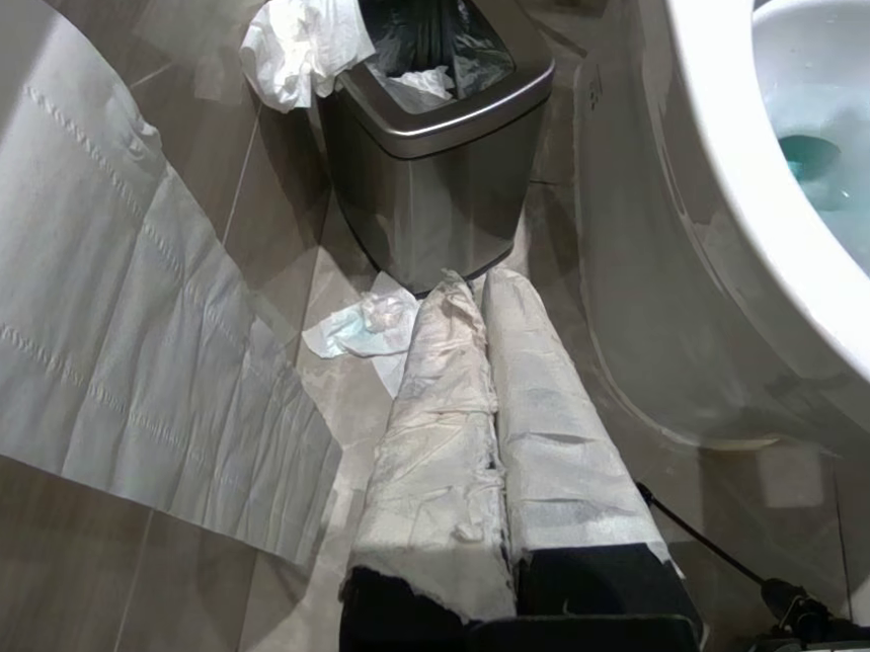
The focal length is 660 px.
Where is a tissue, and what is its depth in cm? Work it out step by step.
Location: (305, 37)
Opposite edges: (243, 68), (366, 29)
Apparent span = sqrt((366 - 243)^2 + (68 - 29)^2) = 129 px
True span ≈ 10.9 cm
Distance from the camera = focal length * true span / apparent span = 660 * 10.9 / 129 = 55.8 cm
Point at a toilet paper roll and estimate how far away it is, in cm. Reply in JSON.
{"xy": [12, 316], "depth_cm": 15.5}
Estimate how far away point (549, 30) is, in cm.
107.8
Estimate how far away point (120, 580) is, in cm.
40.6
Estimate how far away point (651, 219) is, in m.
0.594
